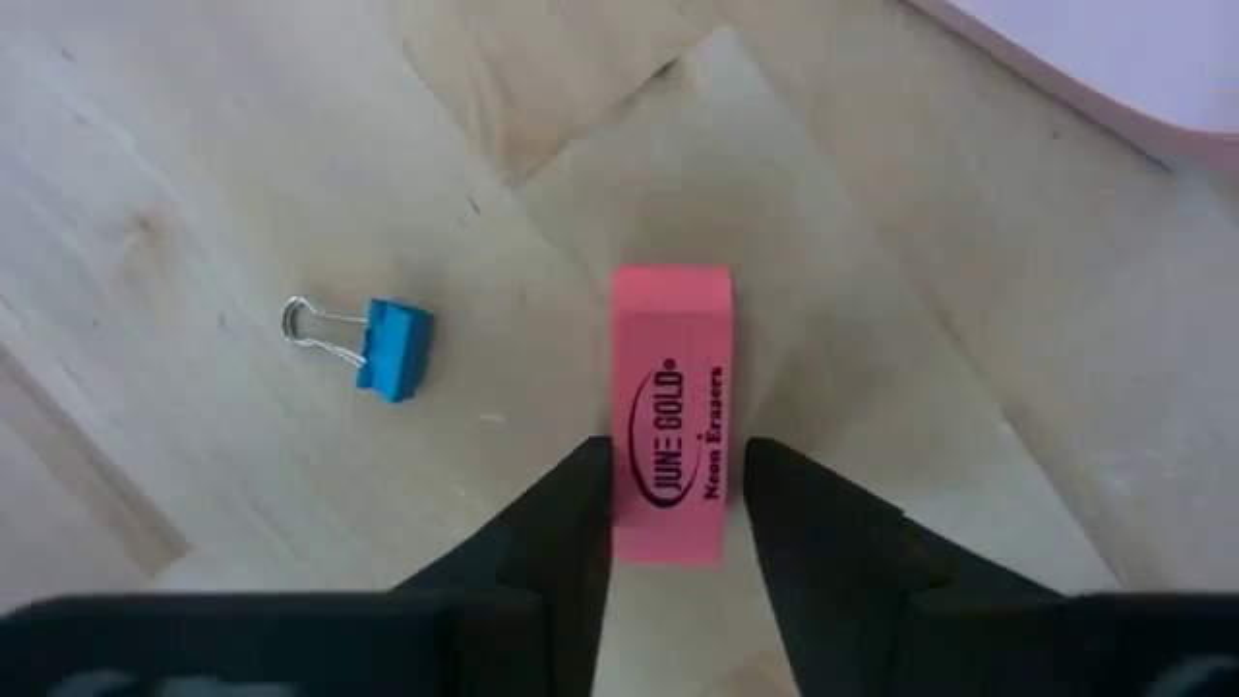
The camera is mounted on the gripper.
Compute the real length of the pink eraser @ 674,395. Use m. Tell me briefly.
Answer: The span of the pink eraser @ 674,395 along its longest direction is 0.051 meters.
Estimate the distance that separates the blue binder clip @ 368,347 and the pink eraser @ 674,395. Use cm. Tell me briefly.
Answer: The blue binder clip @ 368,347 and the pink eraser @ 674,395 sit about 5.2 centimeters from each other.
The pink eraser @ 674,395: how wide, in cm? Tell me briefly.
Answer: The width of the pink eraser @ 674,395 is 1.9 centimeters.
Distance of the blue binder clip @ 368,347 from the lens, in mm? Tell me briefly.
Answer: Seen from the camera, the blue binder clip @ 368,347 lies at a depth of 106 millimeters.
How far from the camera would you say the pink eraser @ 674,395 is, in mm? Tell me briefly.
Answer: Seen from the camera, the pink eraser @ 674,395 lies at a depth of 105 millimeters.
